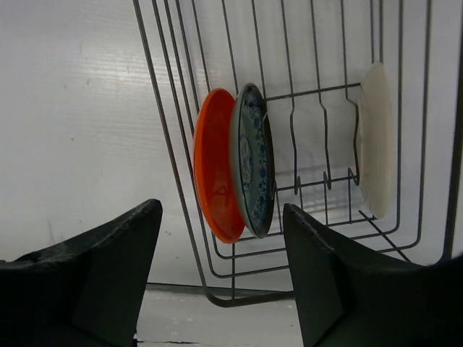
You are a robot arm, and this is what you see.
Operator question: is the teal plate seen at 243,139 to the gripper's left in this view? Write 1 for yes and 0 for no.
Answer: 0
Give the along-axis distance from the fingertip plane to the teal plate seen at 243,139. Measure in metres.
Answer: Approximately 0.088 m
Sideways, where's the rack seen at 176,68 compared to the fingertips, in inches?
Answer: 2.3 in to the left
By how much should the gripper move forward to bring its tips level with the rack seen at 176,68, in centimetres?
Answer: Approximately 21.8 cm
